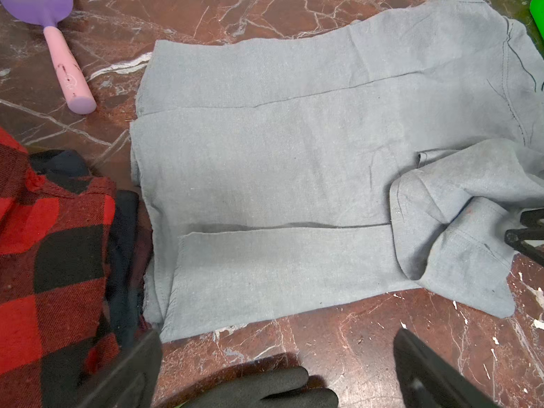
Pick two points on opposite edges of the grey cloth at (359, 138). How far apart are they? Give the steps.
Real size ≈ 34.6 cm
Edges: (348, 26), (375, 294)
Size in the image = √((375 - 348)² + (294 - 26)²) = 269 px
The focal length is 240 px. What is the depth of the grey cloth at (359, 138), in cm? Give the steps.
Depth = focal length × real size / size in the image = 240 × 34.6 / 269 = 30.9 cm
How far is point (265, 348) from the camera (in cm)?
24.2
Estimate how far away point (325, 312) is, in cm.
26.0
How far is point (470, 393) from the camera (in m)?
0.061
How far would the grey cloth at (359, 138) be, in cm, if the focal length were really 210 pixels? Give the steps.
Depth = focal length × real size / size in the image = 210 × 34.6 / 269 = 27.0 cm
